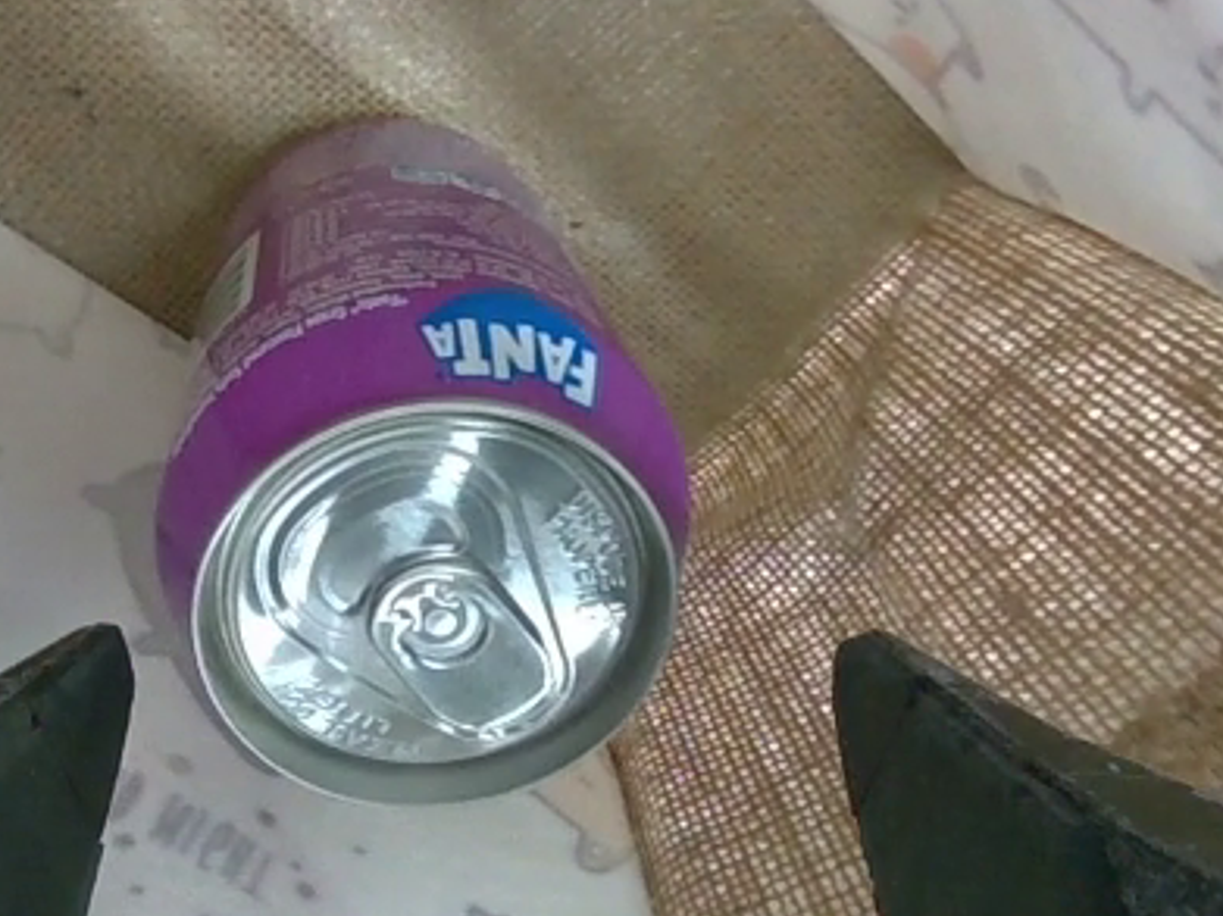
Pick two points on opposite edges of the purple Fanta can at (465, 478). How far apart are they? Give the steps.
Real size: about 5.6 cm
Edges: (191, 415), (685, 529)
Size in the image = sqrt((685 - 191)^2 + (529 - 415)^2) = 507 px
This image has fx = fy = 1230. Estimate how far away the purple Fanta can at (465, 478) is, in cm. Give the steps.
Depth = focal length * real size / size in the image = 1230 * 5.6 / 507 = 13.6 cm
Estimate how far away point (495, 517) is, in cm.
12.9
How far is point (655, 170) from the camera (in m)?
0.226
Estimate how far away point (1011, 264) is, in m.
0.195
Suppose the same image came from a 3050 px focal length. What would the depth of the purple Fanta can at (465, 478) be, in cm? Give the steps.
Depth = focal length * real size / size in the image = 3050 * 5.6 / 507 = 33.7 cm
